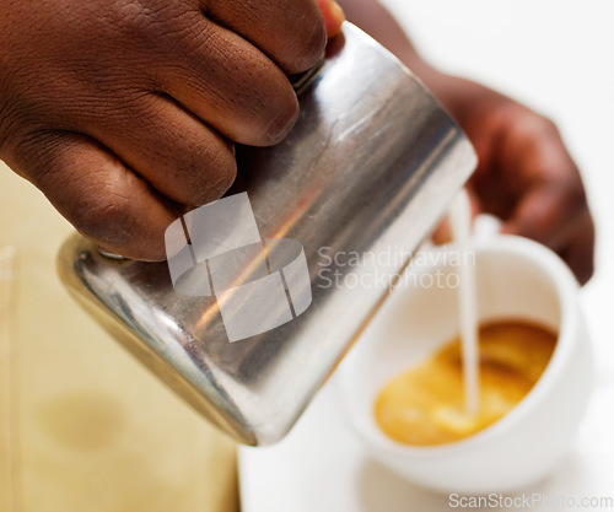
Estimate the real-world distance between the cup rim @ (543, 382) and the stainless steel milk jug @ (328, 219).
I get 8.8 centimetres.

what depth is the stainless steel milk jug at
Depth: 27.4 centimetres.

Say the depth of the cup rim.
It's 31.5 centimetres away.

